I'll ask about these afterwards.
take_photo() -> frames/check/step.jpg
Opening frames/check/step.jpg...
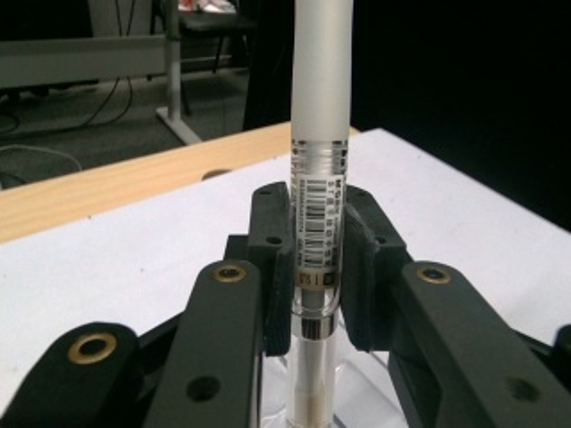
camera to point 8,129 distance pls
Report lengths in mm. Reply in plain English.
Close to 1516 millimeters.

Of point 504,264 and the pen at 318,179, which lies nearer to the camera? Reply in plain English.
The pen at 318,179 is in front.

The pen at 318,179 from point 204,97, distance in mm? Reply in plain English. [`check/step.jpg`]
About 2067 millimeters, straight-line.

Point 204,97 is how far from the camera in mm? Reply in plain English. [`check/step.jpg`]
Depth: 2025 millimeters.

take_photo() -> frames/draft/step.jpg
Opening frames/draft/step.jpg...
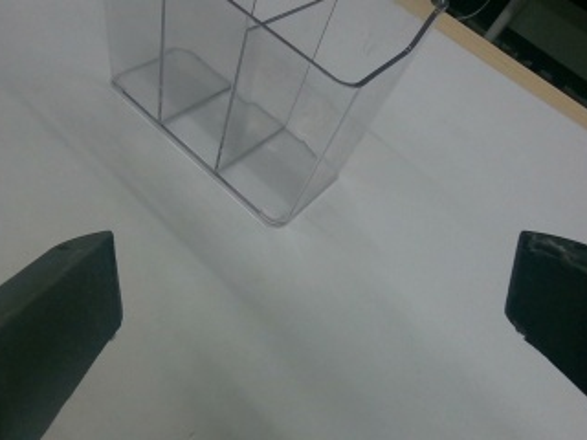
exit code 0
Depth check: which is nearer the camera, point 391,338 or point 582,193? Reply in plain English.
The nearer one is point 391,338.

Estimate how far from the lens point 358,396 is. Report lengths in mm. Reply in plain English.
It's 160 millimeters away.

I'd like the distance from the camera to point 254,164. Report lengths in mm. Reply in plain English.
It's roughly 176 millimeters from the lens.

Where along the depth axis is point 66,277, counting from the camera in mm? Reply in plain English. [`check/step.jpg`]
Looks like 272 millimeters.

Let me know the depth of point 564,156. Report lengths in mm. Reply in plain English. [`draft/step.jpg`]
I'd estimate 301 millimeters.

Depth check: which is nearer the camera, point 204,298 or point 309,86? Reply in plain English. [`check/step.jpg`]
Point 204,298 is nearer the lens.

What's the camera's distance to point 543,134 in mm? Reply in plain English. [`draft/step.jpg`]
Looks like 310 millimeters.

